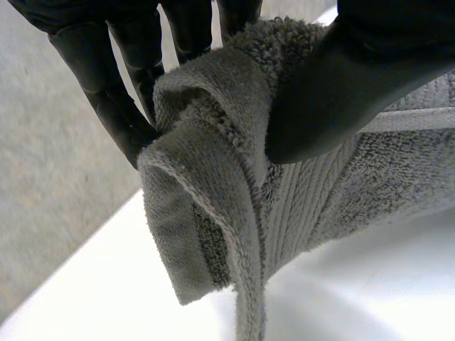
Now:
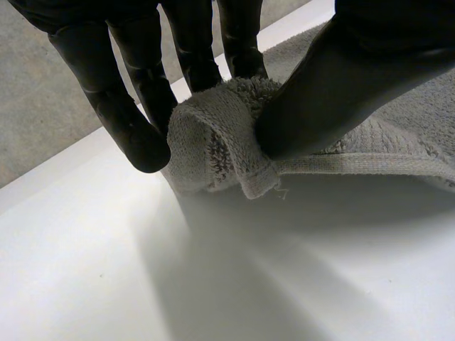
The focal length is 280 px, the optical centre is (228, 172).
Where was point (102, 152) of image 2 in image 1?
[100, 271]
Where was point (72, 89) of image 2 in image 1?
[63, 206]
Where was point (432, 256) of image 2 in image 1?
out of view
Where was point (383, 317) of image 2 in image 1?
out of view
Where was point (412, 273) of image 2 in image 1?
out of view
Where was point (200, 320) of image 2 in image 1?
out of view
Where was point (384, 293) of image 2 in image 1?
out of view
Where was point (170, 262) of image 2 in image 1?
out of view
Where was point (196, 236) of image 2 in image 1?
out of view
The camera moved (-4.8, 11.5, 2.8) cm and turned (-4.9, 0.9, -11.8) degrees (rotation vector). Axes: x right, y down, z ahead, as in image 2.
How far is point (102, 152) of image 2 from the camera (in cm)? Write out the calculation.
Same point in image 1: (100, 271)
Lens distortion: small
Without the rotation = (100, 271) rotated by (4.9, -0.9, 11.8) degrees = (83, 218)
Disparity in y = 218 - 152 = 66 px
Pixels from centre = 218 - 172 = 46 px
Depth = (focal length · move down - pixels from centre · move ahead) / disparity = (280 · 11.5 - 46 · 2.8) / 66 = (3220 - 128.8) / 66 = 3091.2 / 66 = 46.8 cm
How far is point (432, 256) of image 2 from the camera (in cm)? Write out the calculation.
Same point in image 1: out of view, so can't triangulate
Depth by eye ≈ 14.1 cm
